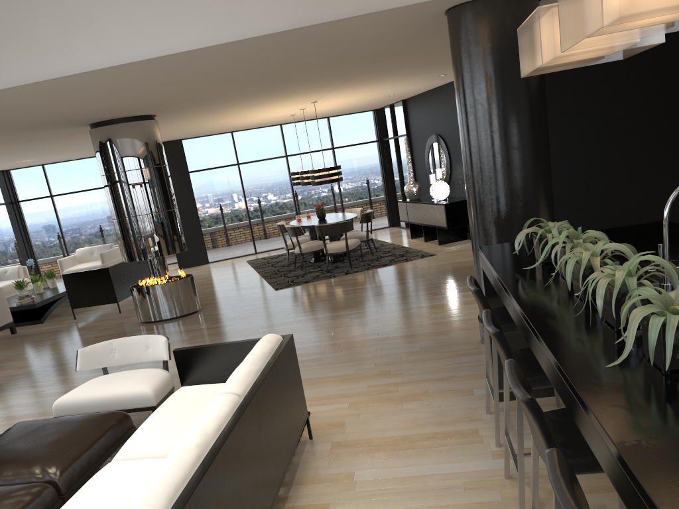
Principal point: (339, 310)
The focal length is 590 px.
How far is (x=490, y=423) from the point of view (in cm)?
374

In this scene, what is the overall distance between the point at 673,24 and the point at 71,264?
12.2 metres

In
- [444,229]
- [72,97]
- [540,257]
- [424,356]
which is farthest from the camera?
[444,229]

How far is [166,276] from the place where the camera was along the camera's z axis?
8.48 meters

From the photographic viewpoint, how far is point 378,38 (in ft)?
17.0

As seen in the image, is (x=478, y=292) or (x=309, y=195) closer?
(x=478, y=292)

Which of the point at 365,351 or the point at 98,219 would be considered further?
the point at 98,219

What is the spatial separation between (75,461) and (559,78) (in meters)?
7.57

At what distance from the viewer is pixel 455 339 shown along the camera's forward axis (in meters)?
5.43

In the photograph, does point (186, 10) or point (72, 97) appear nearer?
point (186, 10)

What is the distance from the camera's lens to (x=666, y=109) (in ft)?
25.8

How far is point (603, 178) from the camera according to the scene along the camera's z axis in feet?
26.8

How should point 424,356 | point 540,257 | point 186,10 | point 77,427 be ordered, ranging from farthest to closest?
point 424,356 → point 186,10 → point 77,427 → point 540,257

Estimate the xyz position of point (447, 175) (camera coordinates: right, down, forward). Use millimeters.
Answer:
(2000, -2500, 10866)

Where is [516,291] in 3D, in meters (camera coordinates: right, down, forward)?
(0.80, -0.08, 2.65)

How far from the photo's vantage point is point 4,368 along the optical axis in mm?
7113

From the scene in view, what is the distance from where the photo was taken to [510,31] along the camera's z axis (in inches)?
174

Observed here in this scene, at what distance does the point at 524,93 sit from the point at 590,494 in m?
3.10

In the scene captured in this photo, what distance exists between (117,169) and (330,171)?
3450mm

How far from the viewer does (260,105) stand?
872cm

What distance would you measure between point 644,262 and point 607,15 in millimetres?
1291

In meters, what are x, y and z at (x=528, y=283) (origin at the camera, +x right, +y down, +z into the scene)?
(0.89, -0.12, 2.75)

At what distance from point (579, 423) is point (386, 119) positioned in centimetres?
1249
